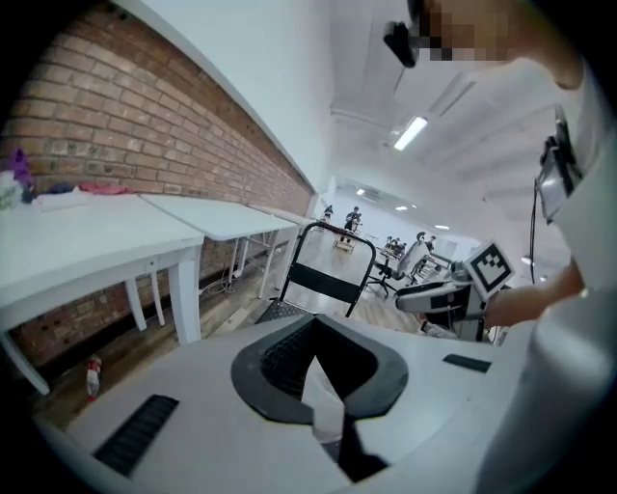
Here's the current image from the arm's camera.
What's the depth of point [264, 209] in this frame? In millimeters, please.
1355 mm

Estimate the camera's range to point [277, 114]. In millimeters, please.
945 mm

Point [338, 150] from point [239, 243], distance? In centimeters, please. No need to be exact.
381 cm

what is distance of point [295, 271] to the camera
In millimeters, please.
962 mm

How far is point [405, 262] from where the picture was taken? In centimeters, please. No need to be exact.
202 cm

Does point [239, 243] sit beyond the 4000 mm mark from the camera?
no

